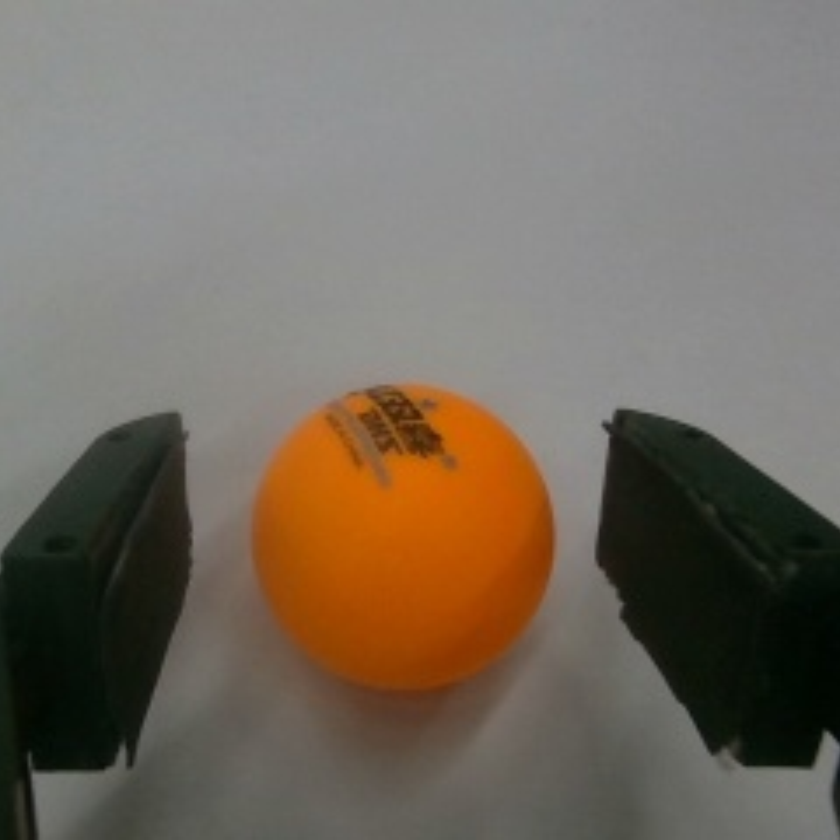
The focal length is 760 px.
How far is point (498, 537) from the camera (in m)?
0.089
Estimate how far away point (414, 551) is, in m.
0.086
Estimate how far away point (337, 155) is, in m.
0.186
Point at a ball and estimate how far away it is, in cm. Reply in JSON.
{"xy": [404, 533], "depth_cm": 8.6}
